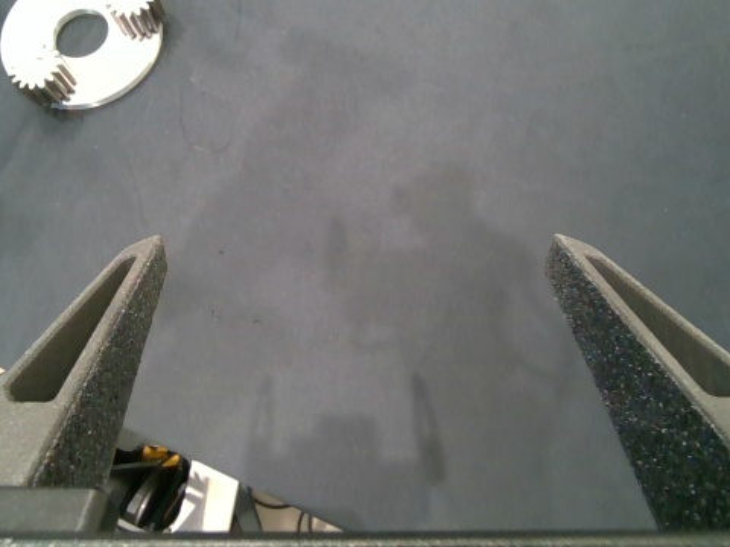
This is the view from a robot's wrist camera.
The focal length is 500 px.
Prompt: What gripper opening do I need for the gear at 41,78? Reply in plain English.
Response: I'd put it at 40 mm.

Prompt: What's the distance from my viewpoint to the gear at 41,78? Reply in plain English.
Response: 377 mm.

